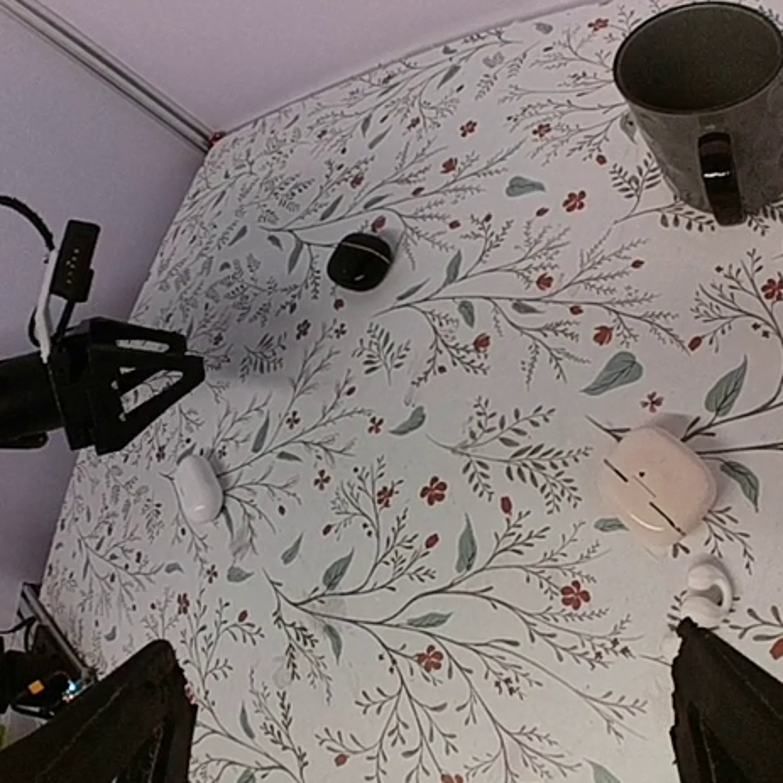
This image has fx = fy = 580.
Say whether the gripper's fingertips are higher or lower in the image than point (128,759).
Higher.
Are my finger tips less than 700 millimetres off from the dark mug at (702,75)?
Yes.
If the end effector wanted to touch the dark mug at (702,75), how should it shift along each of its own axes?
Right by 155 millimetres, up by 128 millimetres, forward by 247 millimetres.
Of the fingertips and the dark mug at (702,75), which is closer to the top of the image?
The dark mug at (702,75).
